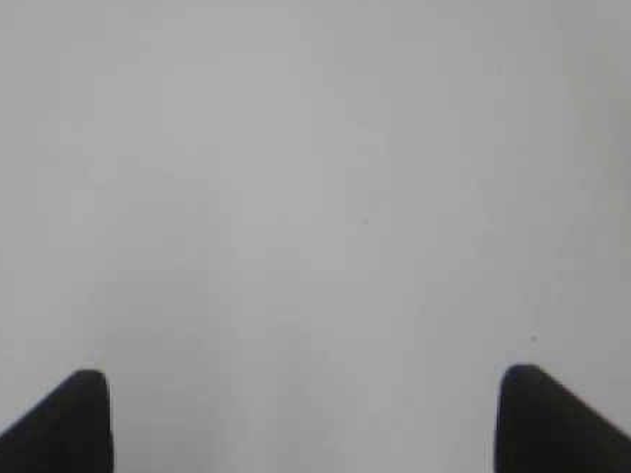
Of the point at [424, 153] and the point at [304, 350], which sits deeper in the scene? The point at [424, 153] is further.
Quick one: the point at [337, 255] nearer the lens than the point at [484, 19]? yes
If I'm looking through this camera, how far away is the point at [471, 192] in cm? Depth: 40.5 cm.
Work out how far the point at [581, 167] is from the camera's viewpoint. In cm, please. 41.9 cm, roughly.
how far apart the point at [304, 350] and the point at [471, 192]
In cm, please. Straight line: 14.2 cm.
Compute the depth of the point at [577, 165] in camera coordinates. In cm, please. The depth is 42.1 cm.
